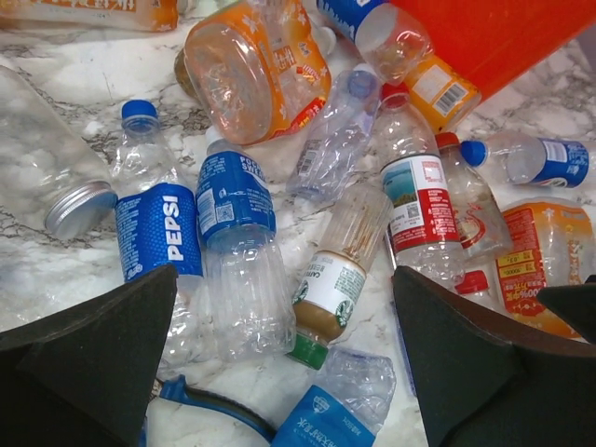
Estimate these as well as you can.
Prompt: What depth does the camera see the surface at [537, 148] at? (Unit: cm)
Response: 43.5 centimeters

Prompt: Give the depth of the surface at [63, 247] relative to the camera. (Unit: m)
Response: 0.298 meters

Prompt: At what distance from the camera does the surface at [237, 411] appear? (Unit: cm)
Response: 29.1 centimeters

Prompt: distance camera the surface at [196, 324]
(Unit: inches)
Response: 10.9 inches

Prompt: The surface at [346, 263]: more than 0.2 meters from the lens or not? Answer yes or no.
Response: Yes

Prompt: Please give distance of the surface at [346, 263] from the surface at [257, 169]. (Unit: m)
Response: 0.114 meters

